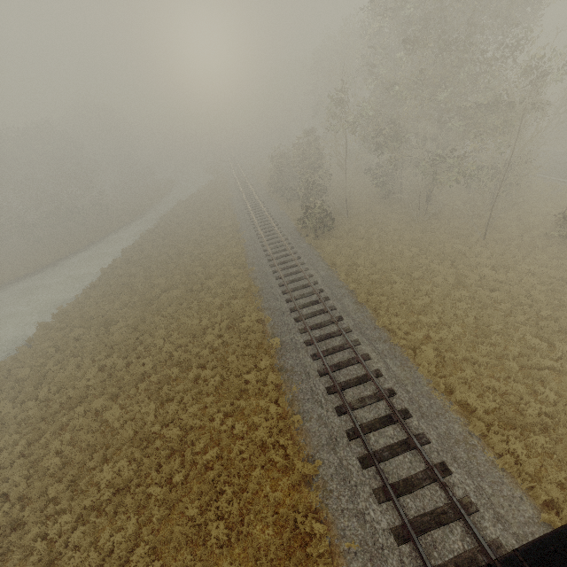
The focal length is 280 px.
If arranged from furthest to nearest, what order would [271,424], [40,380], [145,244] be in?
[145,244] > [40,380] > [271,424]

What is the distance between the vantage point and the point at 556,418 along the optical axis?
981 cm

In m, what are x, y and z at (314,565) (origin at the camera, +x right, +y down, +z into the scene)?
(0.88, 7.91, 7.95)

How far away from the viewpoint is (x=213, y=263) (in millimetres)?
25234

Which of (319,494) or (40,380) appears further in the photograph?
(40,380)

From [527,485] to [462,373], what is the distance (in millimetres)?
4113

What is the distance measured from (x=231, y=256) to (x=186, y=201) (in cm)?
2430

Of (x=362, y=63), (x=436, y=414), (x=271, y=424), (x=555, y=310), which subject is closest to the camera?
(x=436, y=414)

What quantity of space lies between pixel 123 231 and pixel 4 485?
114 ft

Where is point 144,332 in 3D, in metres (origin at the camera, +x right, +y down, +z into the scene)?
(-9.21, 3.27, 18.83)

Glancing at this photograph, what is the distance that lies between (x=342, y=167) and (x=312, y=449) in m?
23.0

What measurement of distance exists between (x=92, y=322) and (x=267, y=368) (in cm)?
1484

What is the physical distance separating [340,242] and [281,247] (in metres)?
5.02

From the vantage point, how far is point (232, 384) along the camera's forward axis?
44.1 feet

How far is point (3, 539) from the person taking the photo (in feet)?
32.9

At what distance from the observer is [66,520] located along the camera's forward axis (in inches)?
401

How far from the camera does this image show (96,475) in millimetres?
11516

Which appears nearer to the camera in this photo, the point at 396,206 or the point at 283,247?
the point at 283,247

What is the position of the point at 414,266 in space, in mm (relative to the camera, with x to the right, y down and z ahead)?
(8772, -1160, 19031)

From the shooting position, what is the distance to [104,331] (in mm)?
19938

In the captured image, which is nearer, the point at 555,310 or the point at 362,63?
the point at 555,310
